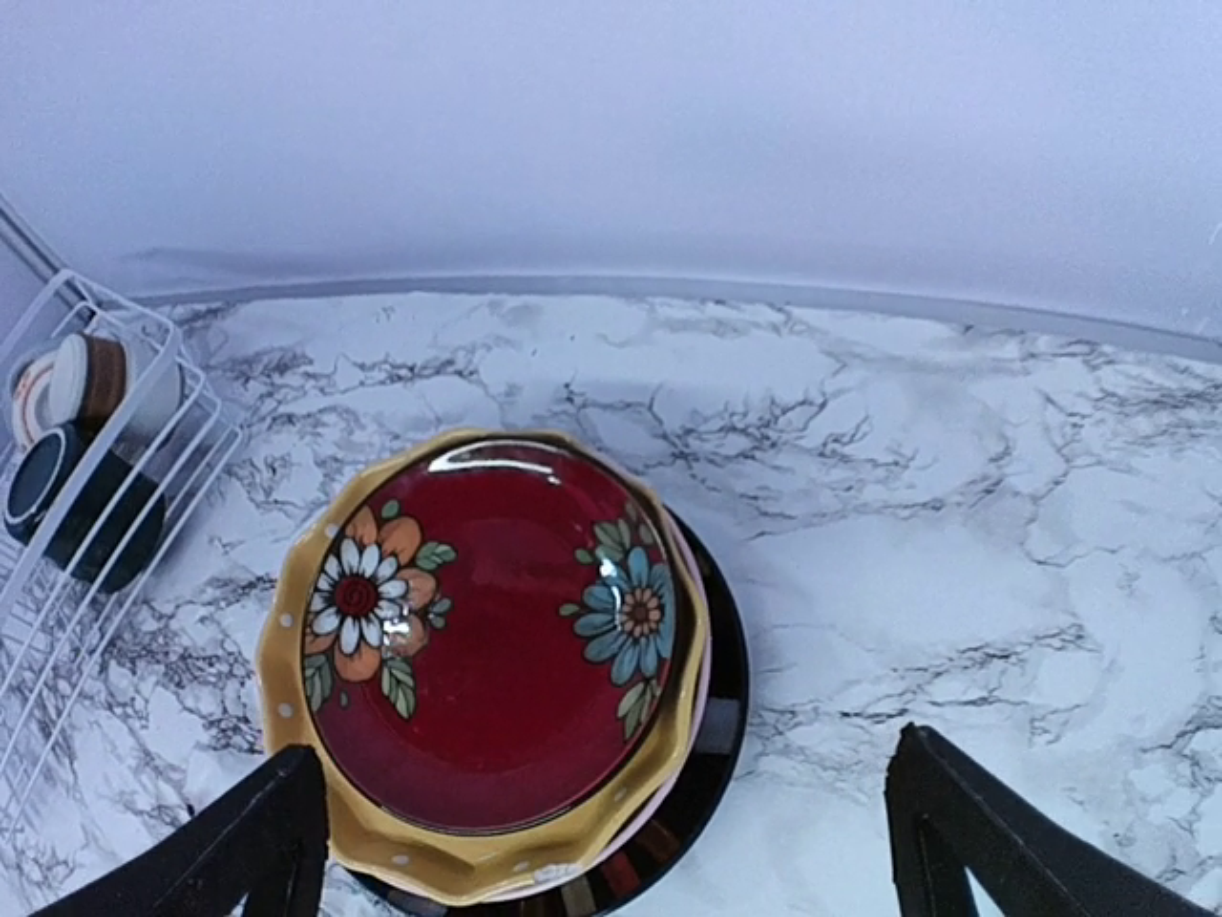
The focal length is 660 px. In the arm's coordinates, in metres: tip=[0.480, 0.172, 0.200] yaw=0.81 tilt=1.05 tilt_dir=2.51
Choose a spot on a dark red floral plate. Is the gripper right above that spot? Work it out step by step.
Dark red floral plate: at (485, 631)
Spot straight below the gripper: (695, 809)
Gap right in the picture: about -0.075 m
Gap up in the picture: about 0.068 m
Picture right, in the arm's axes = (cos(yaw), sin(yaw)) = (cos(0.81), sin(0.81)) = (0.689, 0.724)
Picture up, in the arm's axes = (-sin(yaw), cos(yaw)) = (-0.724, 0.689)
Move = gap right * picture right + gap up * picture up = -0.075 * (0.689, 0.724) + 0.068 * (-0.724, 0.689) = (-0.101, -0.007) m
Goal = tip + move = (0.480, 0.172) + (-0.101, -0.007) = (0.379, 0.165) m
Distance to move = sqrt((-0.101)^2 + (-0.007)^2) = 0.101 m
Lined up (within 0.02 m)? 0.101 >= 0.02, so no
